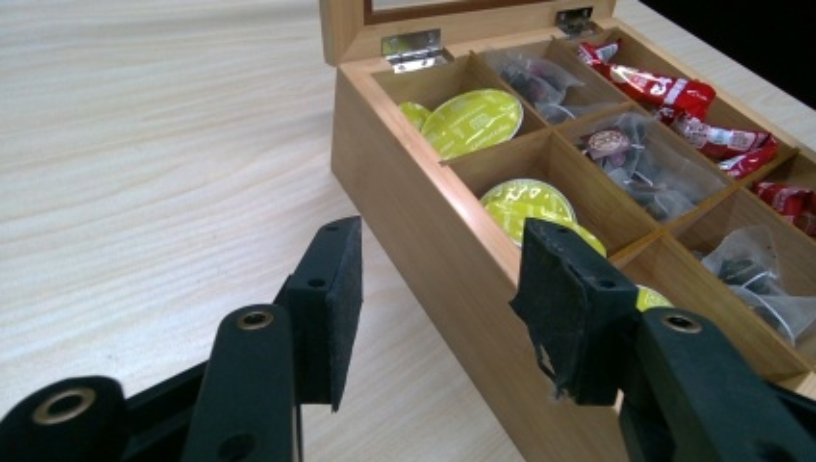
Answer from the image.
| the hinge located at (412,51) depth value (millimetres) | 228 |
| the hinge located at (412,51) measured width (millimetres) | 20 |
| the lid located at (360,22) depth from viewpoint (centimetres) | 20 |
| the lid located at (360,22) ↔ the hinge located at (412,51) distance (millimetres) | 35 |
